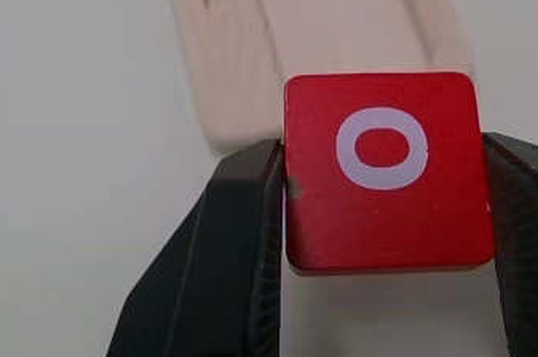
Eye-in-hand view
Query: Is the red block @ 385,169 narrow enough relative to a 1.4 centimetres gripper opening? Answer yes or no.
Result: no
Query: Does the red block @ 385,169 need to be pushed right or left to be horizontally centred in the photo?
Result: left
